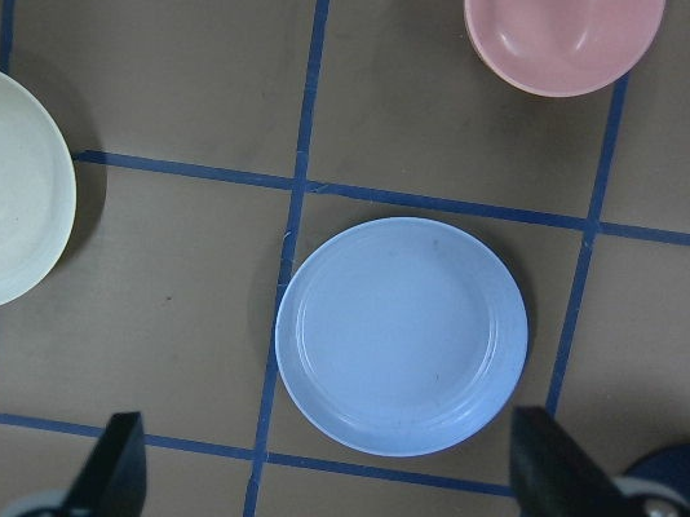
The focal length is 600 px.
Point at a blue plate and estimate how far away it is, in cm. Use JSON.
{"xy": [402, 337], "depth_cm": 50.3}
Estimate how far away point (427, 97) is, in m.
0.476
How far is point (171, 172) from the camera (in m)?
0.490
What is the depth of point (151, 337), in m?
0.513
